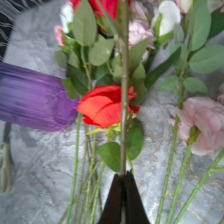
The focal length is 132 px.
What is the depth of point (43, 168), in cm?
29.9
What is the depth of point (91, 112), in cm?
16.9
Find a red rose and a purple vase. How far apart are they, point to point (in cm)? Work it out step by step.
Red rose: pixel (104, 107), depth ≈ 16.0 cm
Purple vase: pixel (23, 99), depth ≈ 19.1 cm
Gap across the image ≈ 12.2 cm
Depth gap = 19.1 - 16.0 = 3.1 cm
Distance = sqrt(gap across the image^2 + depth gap^2) = sqrt(12.2^2 + 3.1^2) = 12.6 cm
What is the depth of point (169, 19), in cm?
19.6
